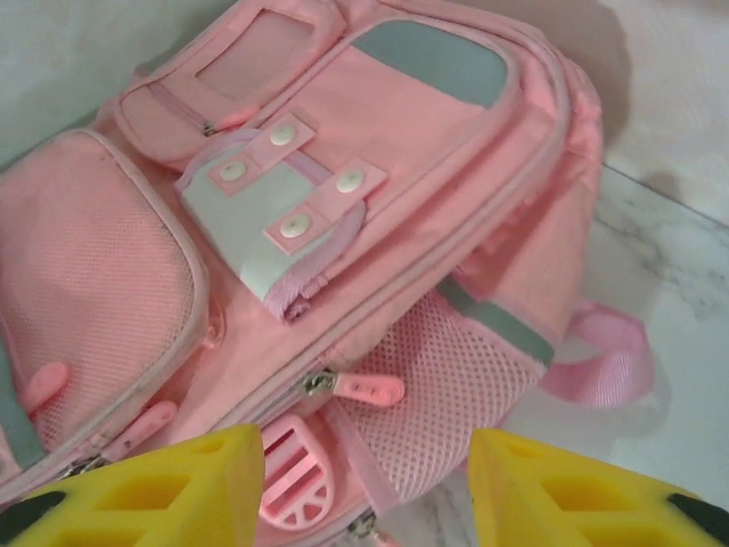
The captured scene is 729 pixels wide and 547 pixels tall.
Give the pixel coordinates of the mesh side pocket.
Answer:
[456,388]

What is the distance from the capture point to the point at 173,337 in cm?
18.1

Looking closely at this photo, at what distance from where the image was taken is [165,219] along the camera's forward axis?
0.707ft

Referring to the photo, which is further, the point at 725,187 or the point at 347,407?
the point at 725,187

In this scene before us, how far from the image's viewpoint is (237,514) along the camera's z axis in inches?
2.91

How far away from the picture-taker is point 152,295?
7.69 inches

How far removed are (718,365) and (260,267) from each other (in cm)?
23.9

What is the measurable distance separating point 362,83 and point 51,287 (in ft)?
0.635

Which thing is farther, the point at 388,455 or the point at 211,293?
the point at 211,293

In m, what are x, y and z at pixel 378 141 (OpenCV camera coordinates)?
(0.007, -0.068, 0.224)

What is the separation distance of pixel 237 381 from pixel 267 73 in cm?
20.2

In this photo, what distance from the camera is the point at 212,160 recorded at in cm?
24.6

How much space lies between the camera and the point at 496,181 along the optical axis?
19.9 centimetres

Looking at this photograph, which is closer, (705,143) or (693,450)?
(693,450)

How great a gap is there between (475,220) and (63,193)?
9.16 inches

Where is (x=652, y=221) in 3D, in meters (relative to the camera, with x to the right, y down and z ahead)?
(0.185, -0.036, 0.285)

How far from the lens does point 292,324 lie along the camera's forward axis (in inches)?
7.15

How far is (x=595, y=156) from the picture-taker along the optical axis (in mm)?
214
